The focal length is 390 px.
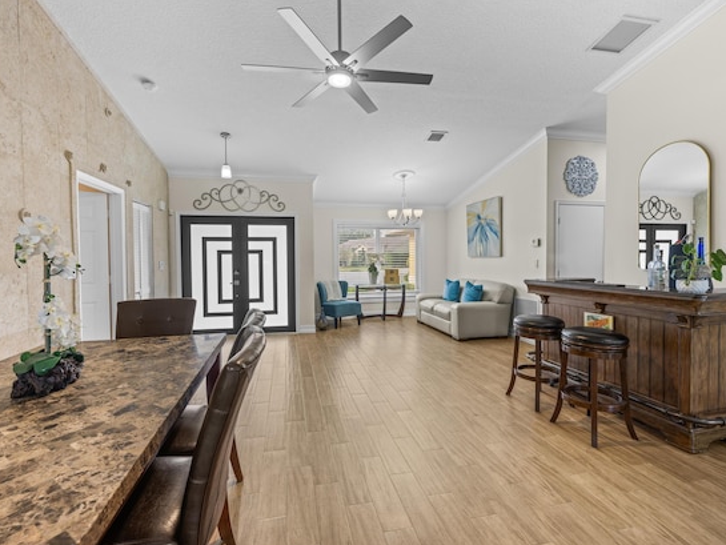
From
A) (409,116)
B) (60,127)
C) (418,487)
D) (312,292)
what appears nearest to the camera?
(418,487)

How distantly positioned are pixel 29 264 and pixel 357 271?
5955 millimetres

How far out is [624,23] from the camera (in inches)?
122

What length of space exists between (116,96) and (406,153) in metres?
3.62

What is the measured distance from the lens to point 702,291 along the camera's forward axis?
7.92ft

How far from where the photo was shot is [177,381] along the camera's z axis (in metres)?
1.39

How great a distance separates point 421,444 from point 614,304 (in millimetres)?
1827

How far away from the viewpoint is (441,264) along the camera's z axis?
839cm

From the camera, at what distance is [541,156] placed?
5160 millimetres

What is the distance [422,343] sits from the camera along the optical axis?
5.66 meters

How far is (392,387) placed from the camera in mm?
3709

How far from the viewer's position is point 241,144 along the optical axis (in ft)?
16.6

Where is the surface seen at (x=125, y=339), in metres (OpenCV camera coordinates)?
(-1.33, 0.37, 2.15)

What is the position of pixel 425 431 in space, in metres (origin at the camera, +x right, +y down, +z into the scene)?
(0.44, 1.13, 2.77)

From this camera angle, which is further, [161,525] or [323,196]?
[323,196]

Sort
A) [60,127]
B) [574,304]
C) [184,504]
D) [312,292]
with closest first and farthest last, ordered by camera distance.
[184,504]
[60,127]
[574,304]
[312,292]

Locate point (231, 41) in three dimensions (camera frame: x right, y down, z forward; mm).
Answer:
(-1087, -1896, 3141)

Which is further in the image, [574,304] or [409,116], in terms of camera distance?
[409,116]

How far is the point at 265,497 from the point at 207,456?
4.09 feet

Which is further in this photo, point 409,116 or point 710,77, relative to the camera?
point 409,116

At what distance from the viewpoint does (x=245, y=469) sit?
2.28 m

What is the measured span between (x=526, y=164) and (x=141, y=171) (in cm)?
509

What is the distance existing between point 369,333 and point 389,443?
380 cm
